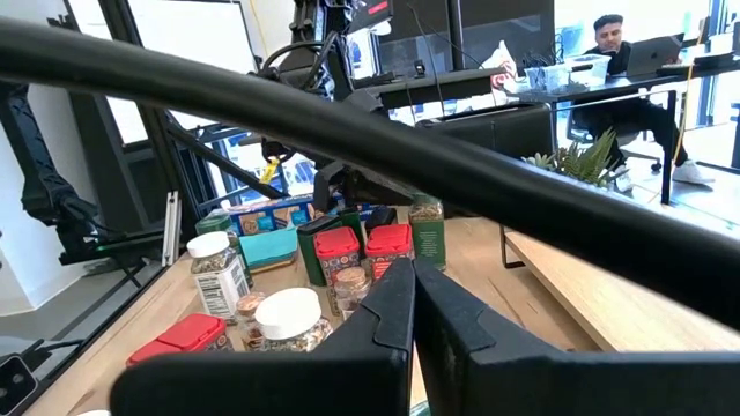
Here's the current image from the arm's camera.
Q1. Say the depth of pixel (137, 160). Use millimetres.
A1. about 2325mm

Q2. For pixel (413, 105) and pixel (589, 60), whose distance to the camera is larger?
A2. pixel (589, 60)

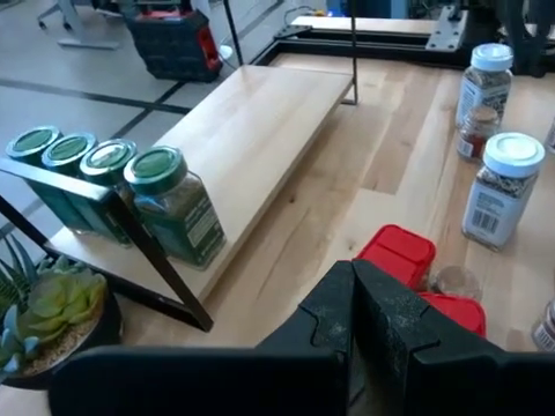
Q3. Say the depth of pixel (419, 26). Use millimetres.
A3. about 729mm

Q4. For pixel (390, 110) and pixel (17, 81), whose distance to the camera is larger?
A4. pixel (17, 81)

